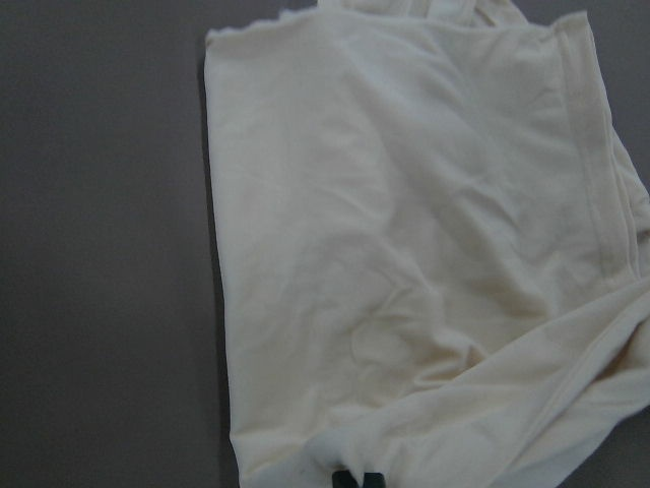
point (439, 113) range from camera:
0.33 m
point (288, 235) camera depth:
0.29 m
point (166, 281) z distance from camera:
0.29 m
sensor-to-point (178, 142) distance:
0.31 m
